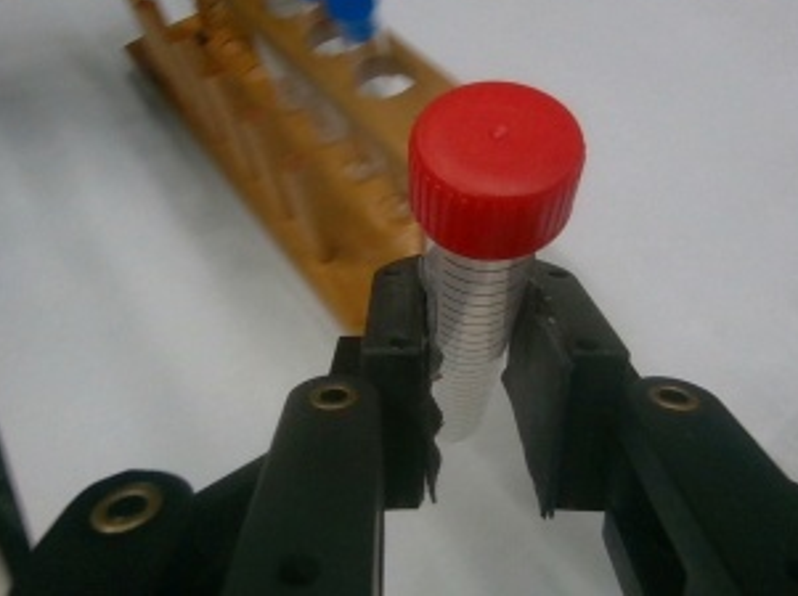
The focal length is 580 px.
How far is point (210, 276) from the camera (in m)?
0.256
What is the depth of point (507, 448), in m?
0.210
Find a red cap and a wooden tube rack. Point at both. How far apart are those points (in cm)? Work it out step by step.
Red cap: at (497, 144), depth ≈ 5.8 cm
Wooden tube rack: at (290, 173), depth ≈ 19.5 cm
Difference in the image plane ≈ 5.5 cm
Depth difference = 19.5 − 5.8 = 13.7 cm
Distance = √(difference in the image plane² + depth difference²) = √(5.5² + 13.7²) = 14.8 cm
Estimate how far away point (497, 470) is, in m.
0.206
